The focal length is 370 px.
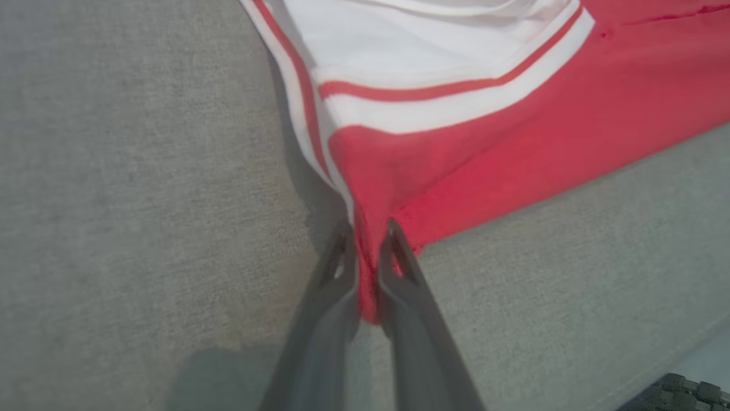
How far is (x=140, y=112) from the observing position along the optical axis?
0.407 feet

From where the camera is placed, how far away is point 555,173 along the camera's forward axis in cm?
15.8

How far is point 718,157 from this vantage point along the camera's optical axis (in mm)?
200

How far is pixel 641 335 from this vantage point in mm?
158

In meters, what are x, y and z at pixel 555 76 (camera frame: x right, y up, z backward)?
(0.082, 0.056, -0.157)

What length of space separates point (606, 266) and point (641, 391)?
0.05m

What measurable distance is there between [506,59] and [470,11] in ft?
0.08

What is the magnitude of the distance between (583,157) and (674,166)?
0.07 metres

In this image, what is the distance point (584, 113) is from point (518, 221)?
0.07 m

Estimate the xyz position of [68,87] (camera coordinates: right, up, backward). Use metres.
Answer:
(-0.096, 0.038, -0.120)

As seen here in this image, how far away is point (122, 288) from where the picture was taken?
4.35 inches

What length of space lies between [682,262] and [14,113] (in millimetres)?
279

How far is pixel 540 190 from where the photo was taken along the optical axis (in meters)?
0.15

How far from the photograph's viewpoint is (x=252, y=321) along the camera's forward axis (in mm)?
117

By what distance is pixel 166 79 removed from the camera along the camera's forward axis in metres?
0.13

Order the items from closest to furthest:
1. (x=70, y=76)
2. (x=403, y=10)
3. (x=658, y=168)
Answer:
(x=70, y=76) < (x=403, y=10) < (x=658, y=168)

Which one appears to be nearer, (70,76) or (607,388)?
(70,76)

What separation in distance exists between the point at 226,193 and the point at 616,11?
0.21 meters

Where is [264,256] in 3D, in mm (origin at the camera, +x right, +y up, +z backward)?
(-33, -17, -123)

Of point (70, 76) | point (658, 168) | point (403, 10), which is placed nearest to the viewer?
point (70, 76)

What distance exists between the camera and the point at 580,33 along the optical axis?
16.5cm

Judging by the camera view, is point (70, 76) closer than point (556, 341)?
Yes

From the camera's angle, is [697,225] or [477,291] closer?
[477,291]
